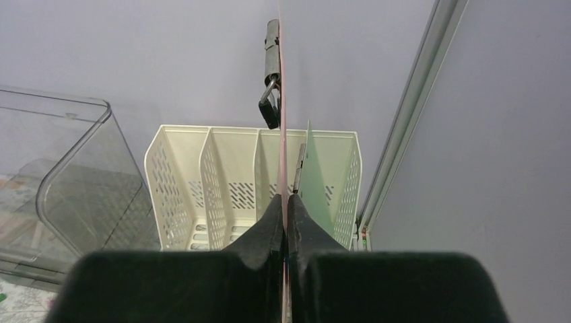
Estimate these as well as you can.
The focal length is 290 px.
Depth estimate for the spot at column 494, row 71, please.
Depth: 0.302 m.
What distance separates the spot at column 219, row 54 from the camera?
About 0.470 m.
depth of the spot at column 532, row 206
I'd say 0.238 m.
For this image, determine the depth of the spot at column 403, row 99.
0.482 m from the camera.
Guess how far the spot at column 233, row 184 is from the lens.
Maybe 0.573 m.
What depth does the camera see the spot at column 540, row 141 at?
Roughly 0.236 m from the viewpoint.
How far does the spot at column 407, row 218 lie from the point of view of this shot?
Close to 0.490 m.
